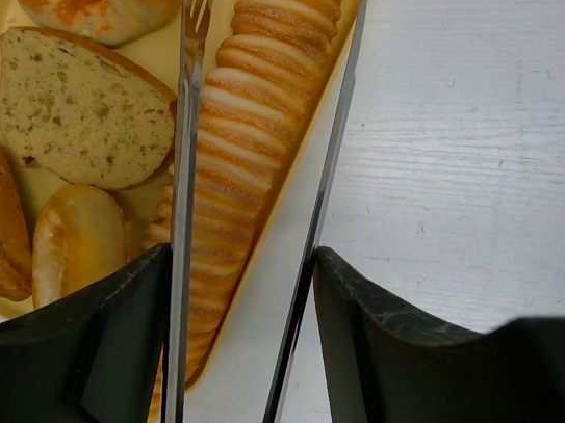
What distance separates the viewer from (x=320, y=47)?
0.704 feet

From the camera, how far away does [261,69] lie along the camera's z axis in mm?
209

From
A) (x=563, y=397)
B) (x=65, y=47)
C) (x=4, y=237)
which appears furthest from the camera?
(x=4, y=237)

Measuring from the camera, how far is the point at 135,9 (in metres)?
0.23

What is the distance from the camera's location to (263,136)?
217 mm

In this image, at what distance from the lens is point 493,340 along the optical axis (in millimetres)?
42

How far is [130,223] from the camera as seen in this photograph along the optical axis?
259 mm

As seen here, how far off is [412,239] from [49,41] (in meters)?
0.23

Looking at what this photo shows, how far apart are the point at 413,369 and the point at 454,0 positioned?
235mm

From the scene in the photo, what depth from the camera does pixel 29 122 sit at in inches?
9.18

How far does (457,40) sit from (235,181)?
0.479 ft

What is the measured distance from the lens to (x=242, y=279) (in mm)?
247

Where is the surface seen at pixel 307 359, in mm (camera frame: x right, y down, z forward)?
(16, 93, 259)

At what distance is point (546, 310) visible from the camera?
0.24 metres

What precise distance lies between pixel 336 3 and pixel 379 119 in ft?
0.22

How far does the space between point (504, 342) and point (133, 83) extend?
221 millimetres

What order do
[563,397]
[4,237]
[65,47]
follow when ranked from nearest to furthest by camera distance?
1. [563,397]
2. [65,47]
3. [4,237]

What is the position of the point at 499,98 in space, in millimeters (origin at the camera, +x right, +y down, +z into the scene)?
(120, -63, 232)

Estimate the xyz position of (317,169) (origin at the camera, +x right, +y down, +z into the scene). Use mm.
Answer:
(21, -25, 247)

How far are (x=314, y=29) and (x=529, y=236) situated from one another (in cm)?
16.5

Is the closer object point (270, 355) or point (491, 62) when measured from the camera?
point (491, 62)

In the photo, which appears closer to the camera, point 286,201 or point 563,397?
point 563,397
